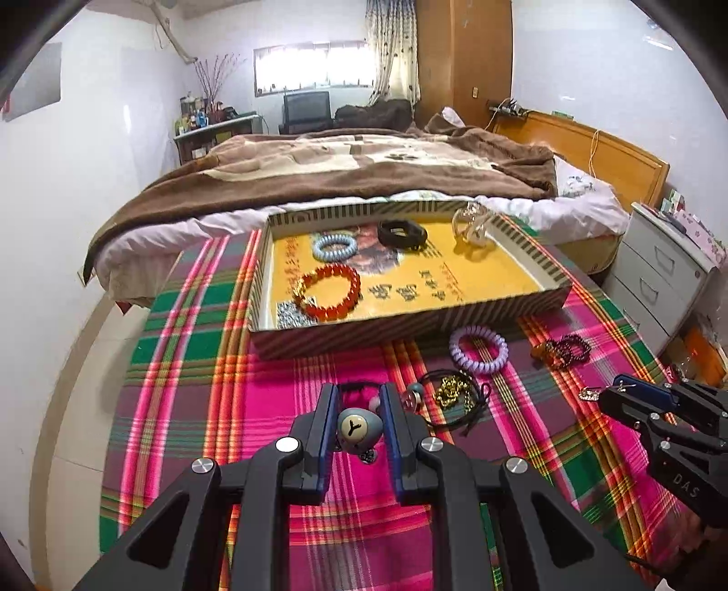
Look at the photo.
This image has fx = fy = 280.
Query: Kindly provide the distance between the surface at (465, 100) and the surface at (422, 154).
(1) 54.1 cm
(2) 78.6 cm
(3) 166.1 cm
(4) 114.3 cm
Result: 4
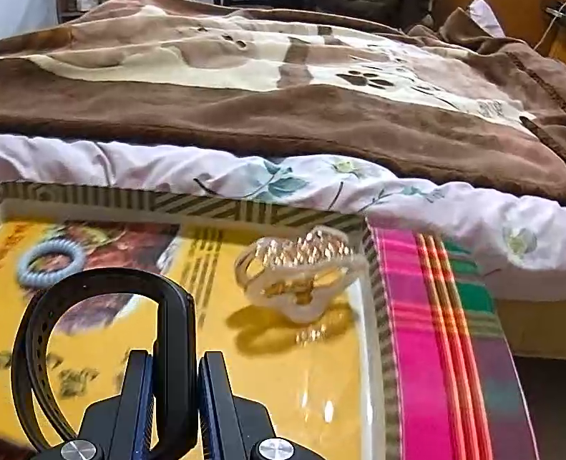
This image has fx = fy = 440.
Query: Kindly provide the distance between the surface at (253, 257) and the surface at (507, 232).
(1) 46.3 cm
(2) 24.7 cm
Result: 1
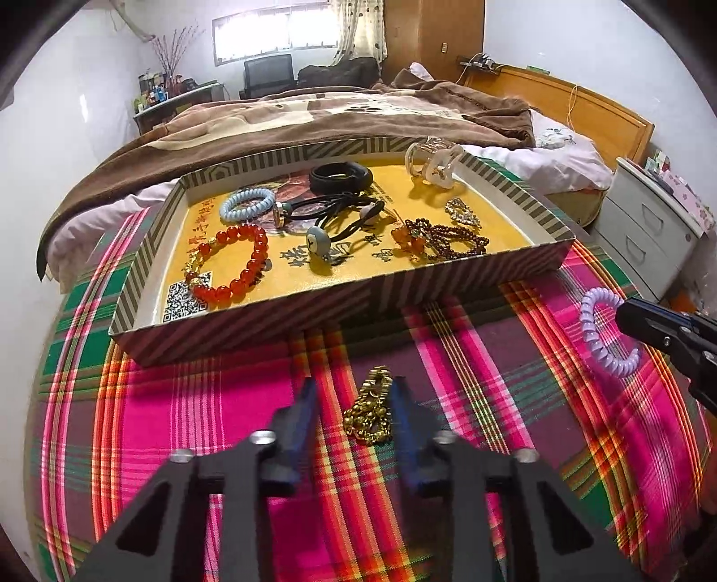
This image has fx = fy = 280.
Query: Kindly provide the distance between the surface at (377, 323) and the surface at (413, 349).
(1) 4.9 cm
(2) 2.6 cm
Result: 2
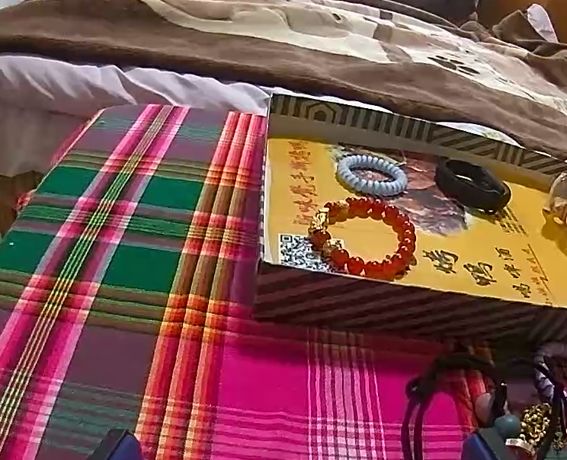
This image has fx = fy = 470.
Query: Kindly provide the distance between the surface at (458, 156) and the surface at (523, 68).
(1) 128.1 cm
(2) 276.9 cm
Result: 1
